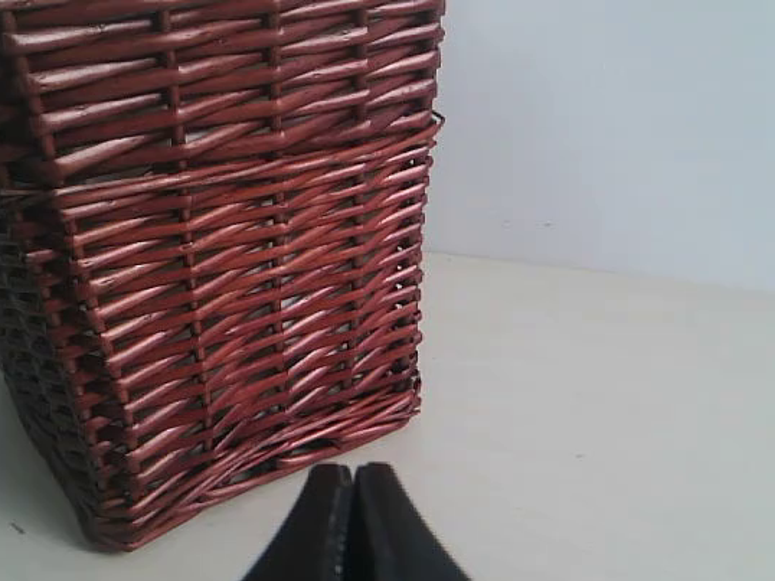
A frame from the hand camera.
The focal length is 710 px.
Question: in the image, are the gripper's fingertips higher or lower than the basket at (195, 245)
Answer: In the image, the gripper's fingertips appear lower than the basket at (195, 245).

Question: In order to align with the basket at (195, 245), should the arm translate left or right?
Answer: The basket at (195, 245) lies to the gripper's left.

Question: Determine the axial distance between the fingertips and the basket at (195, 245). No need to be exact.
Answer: The approach depth from the fingertips to the basket at (195, 245) is about 0.21 m.

